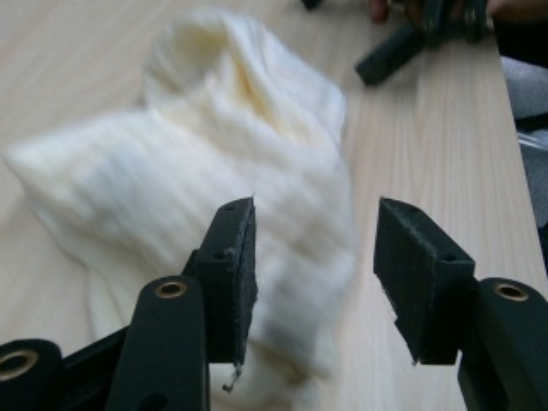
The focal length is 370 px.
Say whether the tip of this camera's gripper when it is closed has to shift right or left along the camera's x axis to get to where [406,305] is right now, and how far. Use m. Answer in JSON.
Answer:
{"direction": "right", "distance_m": 0.017}

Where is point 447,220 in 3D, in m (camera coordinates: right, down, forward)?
(0.092, 0.008, 0.194)

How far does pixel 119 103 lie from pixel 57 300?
0.375ft

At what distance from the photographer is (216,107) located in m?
0.19

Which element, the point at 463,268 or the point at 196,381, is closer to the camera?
the point at 196,381

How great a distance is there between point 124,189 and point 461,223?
0.17 metres

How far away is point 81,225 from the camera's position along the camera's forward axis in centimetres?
15.8

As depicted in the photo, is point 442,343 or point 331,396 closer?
point 442,343

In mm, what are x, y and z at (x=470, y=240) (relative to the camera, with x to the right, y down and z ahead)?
(101, 18, 188)

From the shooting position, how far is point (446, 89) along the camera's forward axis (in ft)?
0.85

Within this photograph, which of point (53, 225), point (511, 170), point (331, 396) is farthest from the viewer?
point (511, 170)

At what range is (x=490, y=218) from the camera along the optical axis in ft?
0.65

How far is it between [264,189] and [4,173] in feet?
0.40

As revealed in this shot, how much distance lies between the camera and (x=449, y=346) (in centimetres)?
7.5

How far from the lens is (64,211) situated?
0.16 meters

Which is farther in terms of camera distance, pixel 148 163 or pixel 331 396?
pixel 148 163

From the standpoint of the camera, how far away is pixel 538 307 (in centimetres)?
6.3

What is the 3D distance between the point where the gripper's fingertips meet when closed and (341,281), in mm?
61

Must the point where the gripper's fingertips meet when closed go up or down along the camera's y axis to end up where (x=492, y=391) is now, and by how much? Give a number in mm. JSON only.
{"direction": "down", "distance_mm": 25}

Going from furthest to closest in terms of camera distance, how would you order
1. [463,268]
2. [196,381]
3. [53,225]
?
1. [53,225]
2. [463,268]
3. [196,381]

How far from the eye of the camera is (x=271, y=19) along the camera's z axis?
281 mm

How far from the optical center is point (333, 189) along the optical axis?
0.593 ft

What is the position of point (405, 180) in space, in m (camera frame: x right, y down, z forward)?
(0.073, -0.014, 0.206)

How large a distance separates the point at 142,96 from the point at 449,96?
203mm

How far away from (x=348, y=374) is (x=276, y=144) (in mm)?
108

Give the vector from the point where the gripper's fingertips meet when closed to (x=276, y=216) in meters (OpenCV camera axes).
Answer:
(-0.012, -0.002, 0.060)

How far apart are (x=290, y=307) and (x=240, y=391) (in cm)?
3.7
